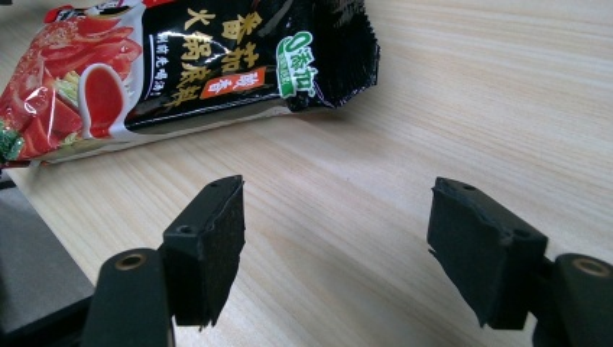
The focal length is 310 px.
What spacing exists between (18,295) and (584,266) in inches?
10.60

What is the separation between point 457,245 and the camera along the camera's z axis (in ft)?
0.267

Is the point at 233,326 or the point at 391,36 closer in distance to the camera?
the point at 233,326

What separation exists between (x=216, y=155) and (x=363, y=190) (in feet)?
0.266

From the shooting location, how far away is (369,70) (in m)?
0.122

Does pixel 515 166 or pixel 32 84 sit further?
pixel 32 84

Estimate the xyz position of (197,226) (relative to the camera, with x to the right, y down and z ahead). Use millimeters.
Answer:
(-24, 11, 68)

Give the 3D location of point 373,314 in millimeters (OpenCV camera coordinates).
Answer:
(25, 51, 113)

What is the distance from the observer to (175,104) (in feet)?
0.513

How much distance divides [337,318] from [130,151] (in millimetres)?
152

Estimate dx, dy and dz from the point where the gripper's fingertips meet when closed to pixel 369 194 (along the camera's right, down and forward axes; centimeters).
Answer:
(1.8, 0.0, 2.2)

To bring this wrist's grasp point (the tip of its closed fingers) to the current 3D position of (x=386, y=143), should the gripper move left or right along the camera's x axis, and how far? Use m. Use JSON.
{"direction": "right", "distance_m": 0.028}

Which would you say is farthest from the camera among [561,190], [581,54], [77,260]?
[77,260]

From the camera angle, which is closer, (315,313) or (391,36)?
(315,313)

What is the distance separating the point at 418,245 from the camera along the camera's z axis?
0.119m

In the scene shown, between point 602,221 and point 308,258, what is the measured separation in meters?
0.104

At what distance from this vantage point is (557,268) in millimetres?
61

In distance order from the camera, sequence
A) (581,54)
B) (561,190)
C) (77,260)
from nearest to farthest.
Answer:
1. (561,190)
2. (581,54)
3. (77,260)

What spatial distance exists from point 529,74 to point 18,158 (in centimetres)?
26.1

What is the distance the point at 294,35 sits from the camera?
0.150m

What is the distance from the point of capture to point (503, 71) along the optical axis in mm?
143

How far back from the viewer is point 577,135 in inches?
4.78

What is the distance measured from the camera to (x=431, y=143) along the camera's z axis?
0.137 metres

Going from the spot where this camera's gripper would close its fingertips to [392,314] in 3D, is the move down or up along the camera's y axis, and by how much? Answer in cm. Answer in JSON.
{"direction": "down", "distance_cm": 4.2}

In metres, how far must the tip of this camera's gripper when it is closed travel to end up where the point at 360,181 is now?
0.030

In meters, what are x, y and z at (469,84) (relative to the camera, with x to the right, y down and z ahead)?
(0.076, -0.042, 0.145)

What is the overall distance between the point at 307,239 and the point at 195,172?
73mm
